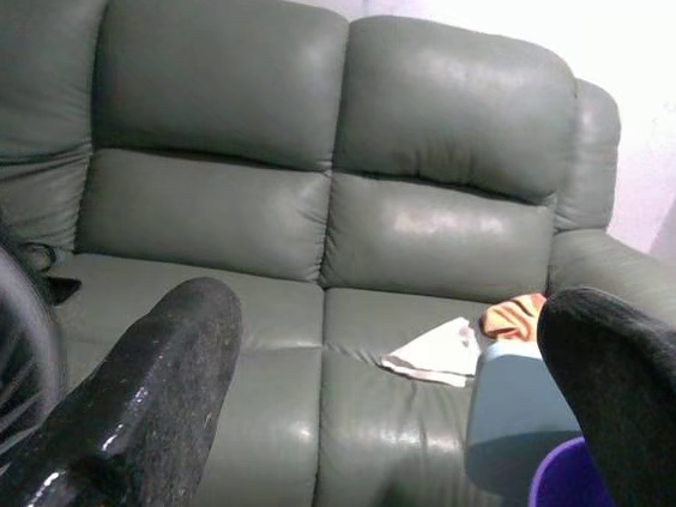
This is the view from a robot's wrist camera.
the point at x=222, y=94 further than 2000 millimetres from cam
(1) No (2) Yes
(1)

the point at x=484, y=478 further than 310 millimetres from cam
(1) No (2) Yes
(2)

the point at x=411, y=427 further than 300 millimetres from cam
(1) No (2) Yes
(2)

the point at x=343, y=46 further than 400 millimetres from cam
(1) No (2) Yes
(2)

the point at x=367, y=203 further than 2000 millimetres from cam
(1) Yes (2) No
(2)

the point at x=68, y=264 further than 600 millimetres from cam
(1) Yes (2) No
(1)

